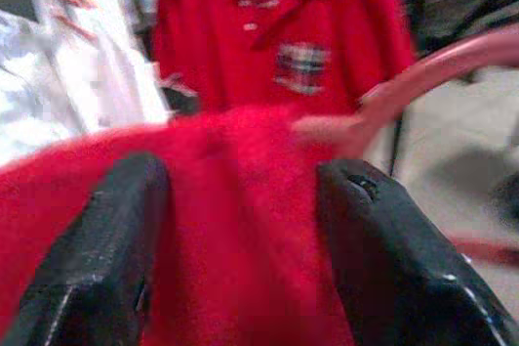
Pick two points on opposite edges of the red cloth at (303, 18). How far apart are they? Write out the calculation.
Physical size: about 40.5 cm
Edges: (158, 18), (403, 18)
Size in the image = 403 - 158 = 245 px
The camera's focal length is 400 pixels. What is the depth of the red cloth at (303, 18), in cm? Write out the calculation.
Depth = focal length * physical size / size in the image = 400 * 40.5 / 245 = 66.1 cm
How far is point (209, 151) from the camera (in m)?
0.100
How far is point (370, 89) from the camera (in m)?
0.661
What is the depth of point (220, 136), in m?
0.098
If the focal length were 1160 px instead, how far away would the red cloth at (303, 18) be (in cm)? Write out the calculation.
Depth = focal length * physical size / size in the image = 1160 * 40.5 / 245 = 191.8 cm
